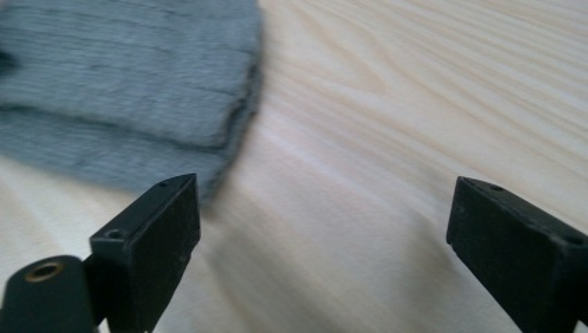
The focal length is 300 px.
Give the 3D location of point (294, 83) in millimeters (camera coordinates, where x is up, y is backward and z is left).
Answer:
(38, -140, -1)

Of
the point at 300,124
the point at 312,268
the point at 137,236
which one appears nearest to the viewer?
the point at 137,236

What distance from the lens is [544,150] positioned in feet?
0.401

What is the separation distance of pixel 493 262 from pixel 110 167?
0.131 m

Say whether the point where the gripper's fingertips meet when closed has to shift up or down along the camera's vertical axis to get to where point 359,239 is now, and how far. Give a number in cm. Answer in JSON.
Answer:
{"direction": "down", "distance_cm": 2.0}

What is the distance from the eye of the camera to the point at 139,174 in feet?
0.380

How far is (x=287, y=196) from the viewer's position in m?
0.116

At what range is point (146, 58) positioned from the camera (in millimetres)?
125

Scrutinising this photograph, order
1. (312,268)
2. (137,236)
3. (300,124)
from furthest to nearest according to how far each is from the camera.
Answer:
(300,124) > (312,268) > (137,236)

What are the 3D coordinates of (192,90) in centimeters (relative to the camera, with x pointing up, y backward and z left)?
(3.0, -12.0, 4.1)

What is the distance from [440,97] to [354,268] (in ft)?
0.281

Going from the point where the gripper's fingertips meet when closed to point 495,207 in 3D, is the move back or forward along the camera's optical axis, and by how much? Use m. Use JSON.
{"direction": "back", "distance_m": 0.041}

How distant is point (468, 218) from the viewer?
0.082 meters

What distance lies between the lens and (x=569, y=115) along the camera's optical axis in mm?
129

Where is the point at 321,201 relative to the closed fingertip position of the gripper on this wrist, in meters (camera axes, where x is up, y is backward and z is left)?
(-0.007, -0.003, -0.002)

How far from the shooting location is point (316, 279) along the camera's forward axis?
0.103 meters

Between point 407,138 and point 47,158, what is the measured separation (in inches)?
5.78

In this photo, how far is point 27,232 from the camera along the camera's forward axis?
11.3 cm

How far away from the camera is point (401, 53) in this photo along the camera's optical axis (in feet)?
0.481

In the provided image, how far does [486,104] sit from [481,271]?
0.086m

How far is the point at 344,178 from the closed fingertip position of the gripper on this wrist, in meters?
0.013

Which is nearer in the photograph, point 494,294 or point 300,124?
point 494,294

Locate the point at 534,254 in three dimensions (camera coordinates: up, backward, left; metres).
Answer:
(-0.018, -0.061, -0.049)

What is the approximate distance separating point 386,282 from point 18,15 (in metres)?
0.181

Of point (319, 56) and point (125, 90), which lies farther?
point (319, 56)

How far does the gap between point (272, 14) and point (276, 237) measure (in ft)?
0.389

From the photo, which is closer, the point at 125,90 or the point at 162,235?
the point at 162,235
